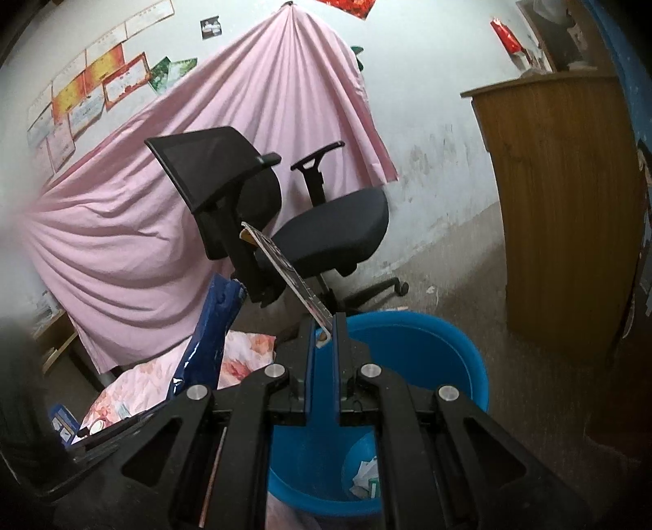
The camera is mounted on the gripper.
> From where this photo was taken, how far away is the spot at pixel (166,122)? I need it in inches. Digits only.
31.2
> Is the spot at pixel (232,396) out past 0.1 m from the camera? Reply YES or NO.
NO
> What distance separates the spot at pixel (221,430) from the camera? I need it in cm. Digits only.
6.2
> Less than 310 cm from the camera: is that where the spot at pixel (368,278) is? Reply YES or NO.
YES
